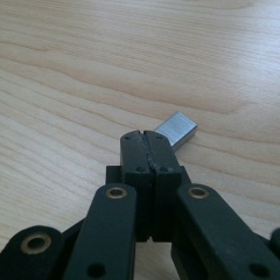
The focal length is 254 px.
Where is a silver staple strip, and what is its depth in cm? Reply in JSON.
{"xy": [177, 130], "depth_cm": 12.0}
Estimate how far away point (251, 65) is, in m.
0.149
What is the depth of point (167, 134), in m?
0.111
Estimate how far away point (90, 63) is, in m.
0.163
